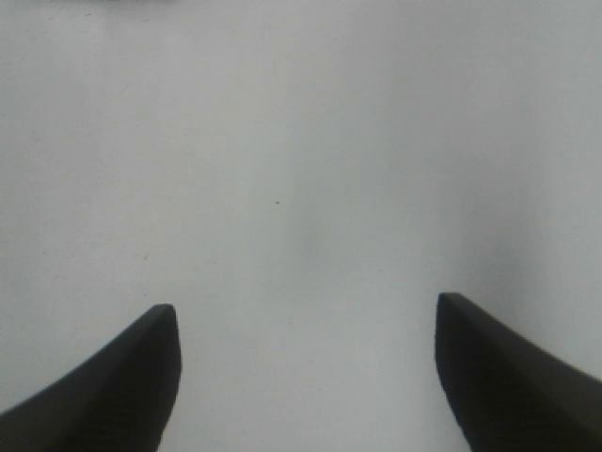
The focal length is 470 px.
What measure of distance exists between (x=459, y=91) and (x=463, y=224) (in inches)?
3.55

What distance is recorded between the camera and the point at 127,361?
0.290 feet

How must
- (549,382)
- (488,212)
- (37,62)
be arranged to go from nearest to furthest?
1. (549,382)
2. (37,62)
3. (488,212)

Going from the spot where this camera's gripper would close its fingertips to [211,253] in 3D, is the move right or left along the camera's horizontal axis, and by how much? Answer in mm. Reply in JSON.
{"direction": "left", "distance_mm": 58}

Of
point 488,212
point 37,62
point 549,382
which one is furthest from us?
point 488,212

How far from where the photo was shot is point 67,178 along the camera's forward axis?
0.29 meters

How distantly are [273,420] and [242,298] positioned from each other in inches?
3.20

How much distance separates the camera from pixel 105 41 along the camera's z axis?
0.961 ft

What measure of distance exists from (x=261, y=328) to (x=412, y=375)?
107mm

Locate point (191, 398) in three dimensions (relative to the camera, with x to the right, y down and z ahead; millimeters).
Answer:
(-69, 120, 299)

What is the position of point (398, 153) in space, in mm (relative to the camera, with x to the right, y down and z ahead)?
(65, -37, 316)

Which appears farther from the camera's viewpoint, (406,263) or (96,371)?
(406,263)

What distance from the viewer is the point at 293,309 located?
30.7cm

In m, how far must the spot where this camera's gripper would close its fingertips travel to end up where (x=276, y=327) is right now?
0.19

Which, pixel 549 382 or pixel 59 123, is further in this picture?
pixel 59 123

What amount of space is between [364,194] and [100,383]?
24.8 cm

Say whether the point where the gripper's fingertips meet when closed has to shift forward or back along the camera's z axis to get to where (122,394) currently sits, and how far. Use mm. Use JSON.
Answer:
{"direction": "back", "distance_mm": 36}

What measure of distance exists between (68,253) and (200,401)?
12.3 centimetres

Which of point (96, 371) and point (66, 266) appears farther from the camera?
point (66, 266)

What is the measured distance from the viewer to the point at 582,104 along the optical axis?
13.09 inches

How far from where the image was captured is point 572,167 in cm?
33.2

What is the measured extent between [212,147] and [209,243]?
0.06 m

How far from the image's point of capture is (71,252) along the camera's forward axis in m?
0.29

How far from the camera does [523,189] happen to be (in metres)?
0.33

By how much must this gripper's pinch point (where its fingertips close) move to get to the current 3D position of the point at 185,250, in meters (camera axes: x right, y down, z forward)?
(-0.074, -0.005, 0.179)

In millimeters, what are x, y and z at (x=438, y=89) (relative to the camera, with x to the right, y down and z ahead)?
(93, -80, 319)

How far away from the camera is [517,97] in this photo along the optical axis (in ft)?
1.07
